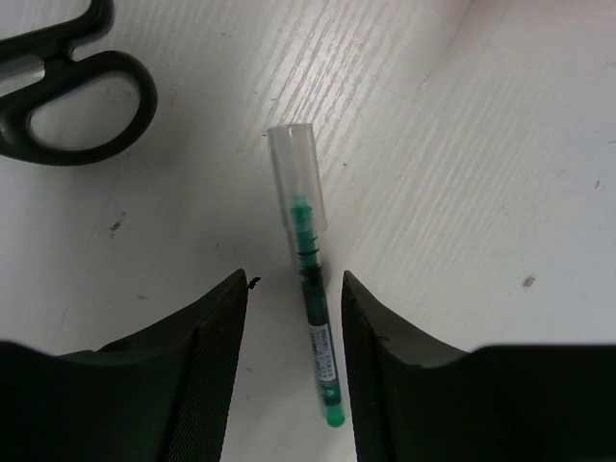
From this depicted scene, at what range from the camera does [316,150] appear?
147mm

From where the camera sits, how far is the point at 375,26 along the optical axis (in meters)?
0.137

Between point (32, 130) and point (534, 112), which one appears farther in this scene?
point (534, 112)

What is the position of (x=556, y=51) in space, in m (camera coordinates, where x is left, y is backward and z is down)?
(-0.102, -0.153, -0.076)

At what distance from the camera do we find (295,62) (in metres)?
0.135

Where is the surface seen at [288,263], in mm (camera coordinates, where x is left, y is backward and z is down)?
(8, -159, 11)

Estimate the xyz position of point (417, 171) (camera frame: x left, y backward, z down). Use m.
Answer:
(-0.046, -0.157, -0.027)

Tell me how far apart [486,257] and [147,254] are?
150mm

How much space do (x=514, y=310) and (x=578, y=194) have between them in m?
0.063

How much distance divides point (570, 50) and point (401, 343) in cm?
15.2

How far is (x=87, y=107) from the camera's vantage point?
0.127 m

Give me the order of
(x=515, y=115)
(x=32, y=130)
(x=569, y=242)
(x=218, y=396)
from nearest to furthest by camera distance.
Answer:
(x=218, y=396)
(x=32, y=130)
(x=515, y=115)
(x=569, y=242)

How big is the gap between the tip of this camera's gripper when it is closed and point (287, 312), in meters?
0.023

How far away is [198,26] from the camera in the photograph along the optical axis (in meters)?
0.126

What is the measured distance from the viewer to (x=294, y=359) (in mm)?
174

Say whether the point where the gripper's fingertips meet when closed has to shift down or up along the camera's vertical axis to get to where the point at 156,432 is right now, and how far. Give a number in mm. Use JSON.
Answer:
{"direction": "down", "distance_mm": 17}

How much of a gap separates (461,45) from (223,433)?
160 millimetres

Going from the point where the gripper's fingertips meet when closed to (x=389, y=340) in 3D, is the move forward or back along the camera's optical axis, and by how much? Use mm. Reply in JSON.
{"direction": "back", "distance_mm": 68}

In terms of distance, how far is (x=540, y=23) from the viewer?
0.148 meters

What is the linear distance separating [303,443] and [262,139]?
0.493 feet

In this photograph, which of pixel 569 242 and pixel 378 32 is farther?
pixel 569 242

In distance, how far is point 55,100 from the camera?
0.407 ft

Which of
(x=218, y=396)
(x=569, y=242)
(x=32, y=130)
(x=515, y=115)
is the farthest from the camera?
(x=569, y=242)

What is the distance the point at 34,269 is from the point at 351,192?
12.5 centimetres

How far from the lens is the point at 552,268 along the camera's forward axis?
0.187 meters

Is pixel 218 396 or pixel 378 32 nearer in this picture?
pixel 218 396

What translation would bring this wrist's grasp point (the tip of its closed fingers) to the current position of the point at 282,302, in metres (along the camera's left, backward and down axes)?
(0.005, -0.014, 0.012)
